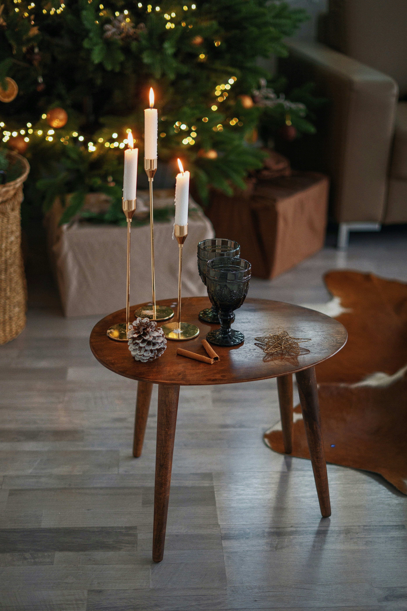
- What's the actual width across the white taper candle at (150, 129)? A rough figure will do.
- 2 cm
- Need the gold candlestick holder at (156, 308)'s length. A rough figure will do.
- I'd guess 29 cm.
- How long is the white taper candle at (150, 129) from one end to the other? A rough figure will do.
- I'd put the white taper candle at (150, 129) at 12 cm.
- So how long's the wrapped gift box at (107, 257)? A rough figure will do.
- It measures roughly 43 cm.
